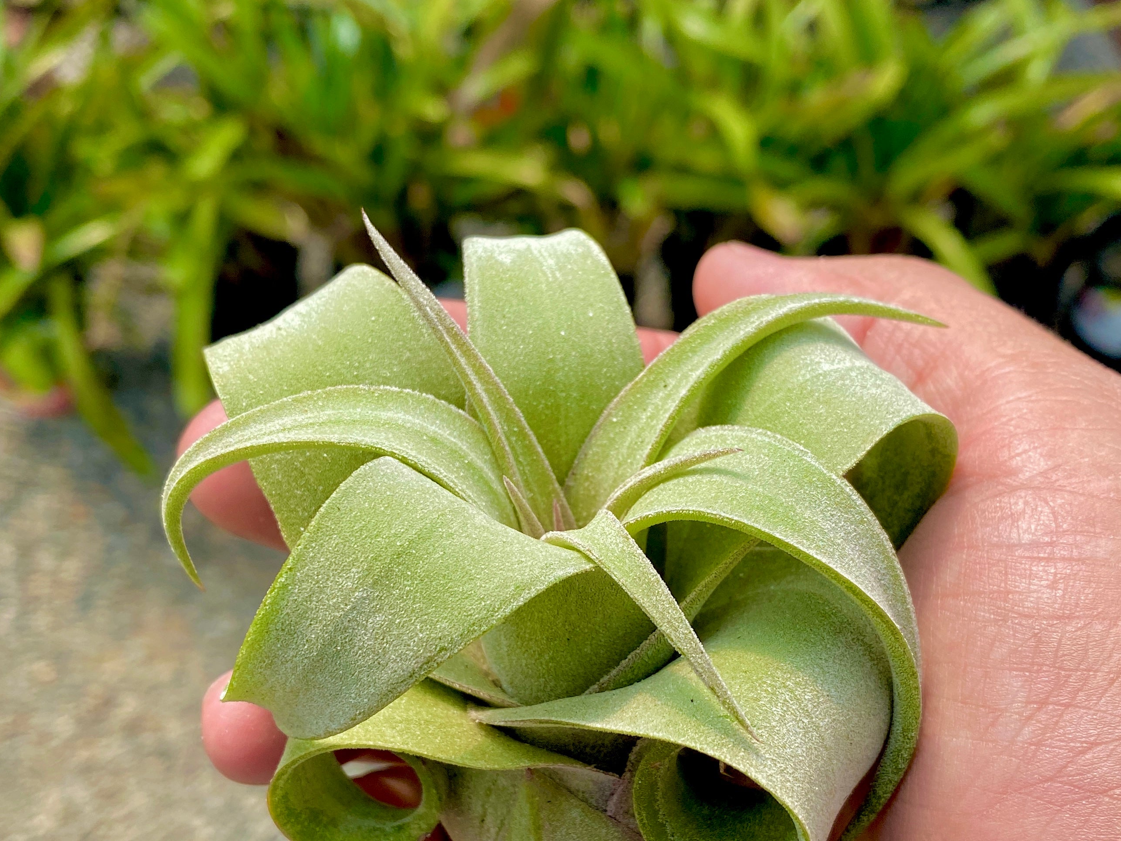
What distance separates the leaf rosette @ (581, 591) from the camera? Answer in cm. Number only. 21.6
